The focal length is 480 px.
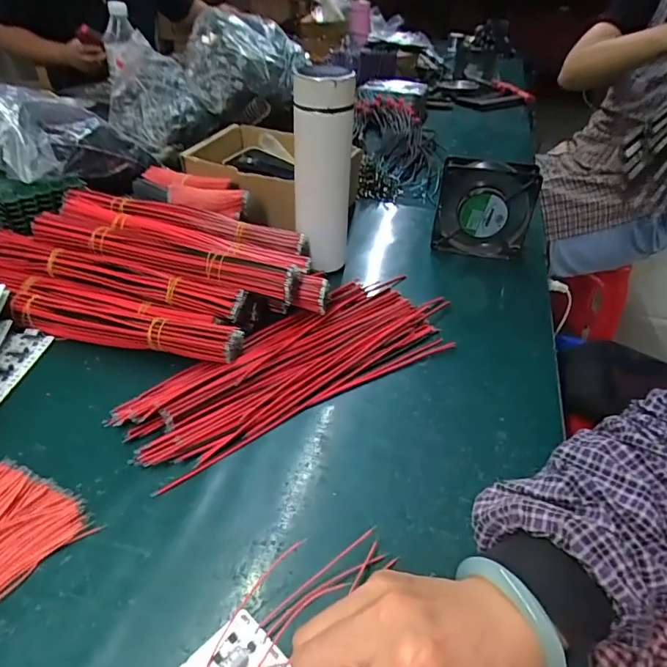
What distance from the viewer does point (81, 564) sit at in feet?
1.03

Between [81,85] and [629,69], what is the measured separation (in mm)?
1580

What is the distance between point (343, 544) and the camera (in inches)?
13.11

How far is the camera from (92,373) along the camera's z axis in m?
0.46

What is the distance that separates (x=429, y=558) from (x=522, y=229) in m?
0.46

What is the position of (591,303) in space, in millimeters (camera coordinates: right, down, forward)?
(848, -100, 1589)

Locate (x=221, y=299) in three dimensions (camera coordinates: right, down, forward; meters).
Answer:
(-0.113, -0.034, 0.490)

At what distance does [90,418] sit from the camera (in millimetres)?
417

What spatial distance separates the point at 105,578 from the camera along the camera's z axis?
30.8 cm

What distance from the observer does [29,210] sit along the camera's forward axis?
602mm

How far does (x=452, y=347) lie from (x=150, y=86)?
0.80 metres

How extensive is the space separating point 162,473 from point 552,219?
40.47 inches

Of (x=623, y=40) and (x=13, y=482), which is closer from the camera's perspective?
(x=13, y=482)

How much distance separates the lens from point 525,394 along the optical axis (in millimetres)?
459

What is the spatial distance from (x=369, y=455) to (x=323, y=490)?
0.05 m

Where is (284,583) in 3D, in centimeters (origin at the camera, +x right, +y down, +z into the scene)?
(-3.2, 16.0, 31.0)

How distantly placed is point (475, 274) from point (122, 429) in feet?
1.58

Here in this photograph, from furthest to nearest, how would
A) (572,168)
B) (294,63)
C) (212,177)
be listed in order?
(572,168) → (294,63) → (212,177)

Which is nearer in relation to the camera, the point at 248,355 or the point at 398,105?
the point at 248,355

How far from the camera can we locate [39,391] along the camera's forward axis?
0.44m

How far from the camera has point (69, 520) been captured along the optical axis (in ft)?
1.09

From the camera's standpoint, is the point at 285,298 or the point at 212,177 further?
the point at 212,177

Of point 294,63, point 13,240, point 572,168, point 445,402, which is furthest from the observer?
point 572,168
